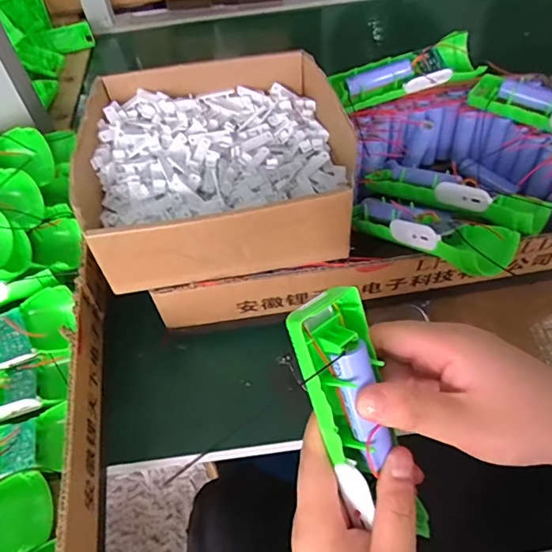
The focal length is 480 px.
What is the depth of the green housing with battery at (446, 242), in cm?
38.9
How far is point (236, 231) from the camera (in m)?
0.38
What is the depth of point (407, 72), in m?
0.48
